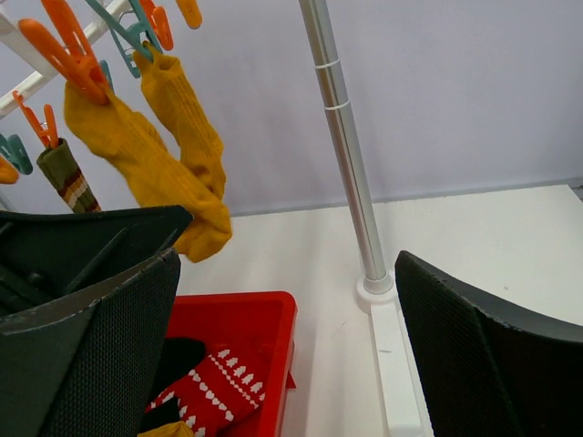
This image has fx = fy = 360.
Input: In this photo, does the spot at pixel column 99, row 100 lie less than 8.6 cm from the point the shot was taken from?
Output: No.
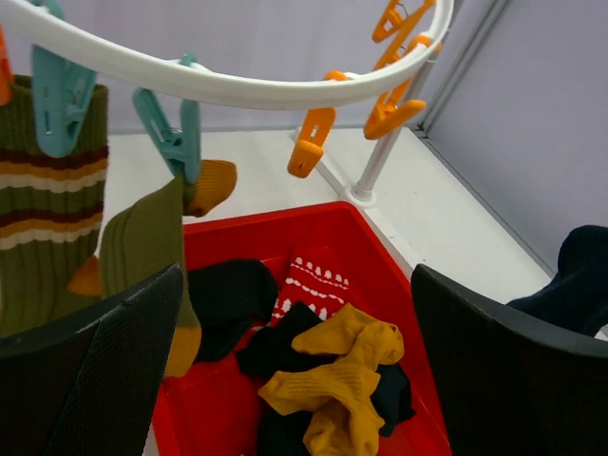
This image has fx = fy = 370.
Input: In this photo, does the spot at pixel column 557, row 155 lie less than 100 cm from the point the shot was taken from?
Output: Yes.
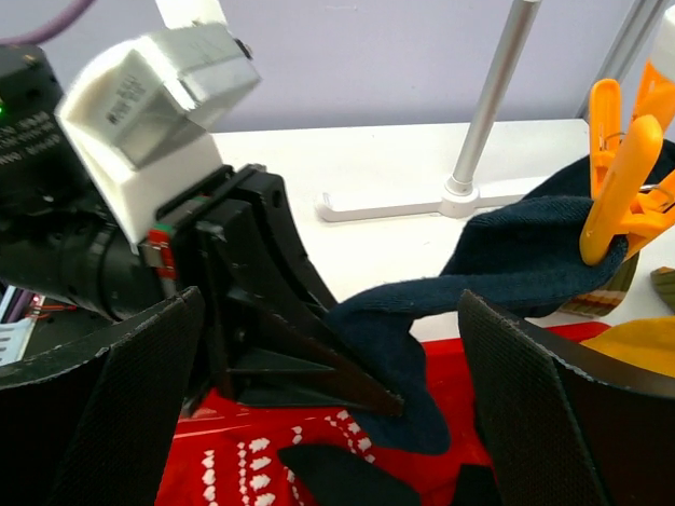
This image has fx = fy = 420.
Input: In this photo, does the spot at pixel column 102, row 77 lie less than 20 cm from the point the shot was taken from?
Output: Yes.
